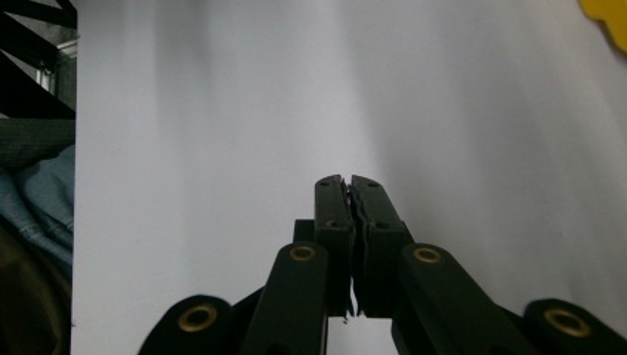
Query: what is distance of the surface at (86, 228) to the camera
1) 7.8 in 2) 5.6 in
Result: 1
Query: Work out how far the surface at (580, 117) is from the camera's viewpoint.
1) 12.7 in 2) 6.0 in
Result: 2
Query: Distance of the surface at (204, 329) from the lens?
1) 4.3 in 2) 2.0 in
Result: 2
Query: Report the depth value at the surface at (317, 83).
1) 3.9 in 2) 14.2 in 3) 2.1 in 4) 7.5 in
Result: 4
Query: The surface at (234, 52) vs the surface at (454, 67): how much deeper into the scene is the first?
1) 1.4 in 2) 0.8 in 3) 0.4 in 4) 2.6 in
Result: 1
